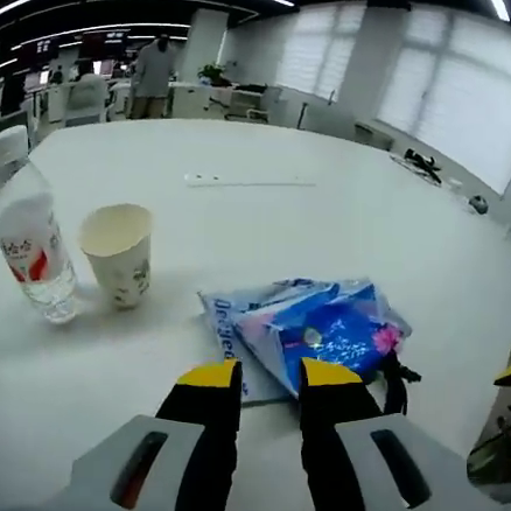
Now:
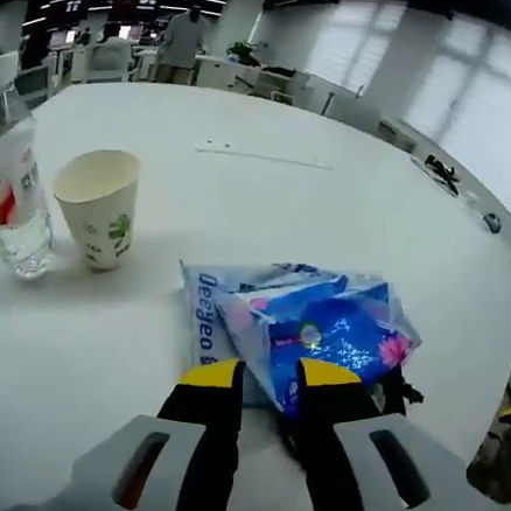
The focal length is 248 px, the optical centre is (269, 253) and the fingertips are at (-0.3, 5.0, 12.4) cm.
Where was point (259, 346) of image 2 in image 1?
[274, 350]
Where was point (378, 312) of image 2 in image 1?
[368, 309]
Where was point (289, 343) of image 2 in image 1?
[297, 345]
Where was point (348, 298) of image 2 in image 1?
[341, 302]
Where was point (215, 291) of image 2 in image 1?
[229, 312]
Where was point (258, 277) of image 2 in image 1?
[263, 295]
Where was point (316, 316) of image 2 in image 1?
[315, 322]
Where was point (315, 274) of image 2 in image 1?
[311, 286]
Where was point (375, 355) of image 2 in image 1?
[370, 345]
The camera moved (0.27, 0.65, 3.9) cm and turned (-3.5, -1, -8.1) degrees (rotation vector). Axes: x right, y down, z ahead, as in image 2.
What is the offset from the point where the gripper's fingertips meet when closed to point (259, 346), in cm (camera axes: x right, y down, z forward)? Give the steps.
Match in image 1: (274, 350)
Lens distortion: too large to triangulate
Depth by eye ≈ 13.2 cm
Right of the camera ≈ -0.6 cm
Down from the camera ≈ 5.2 cm
Offset = (right, down, depth) − fingertips = (-0.6, 5.2, 13.2) − (-0.3, 5.0, 12.4) = (-0.3, 0.2, 0.8) cm
Is that point where the fingertips would close? maybe
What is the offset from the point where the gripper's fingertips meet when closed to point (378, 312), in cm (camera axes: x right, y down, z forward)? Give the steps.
Match in image 1: (368, 309)
Lens distortion: too large to triangulate
Depth by eye ≈ 19.1 cm
Right of the camera ≈ 9.2 cm
Down from the camera ≈ 4.9 cm
Offset = (right, down, depth) − fingertips = (9.2, 4.9, 19.1) − (-0.3, 5.0, 12.4) = (9.5, -0.1, 6.7) cm
Is that point where the fingertips would close? no
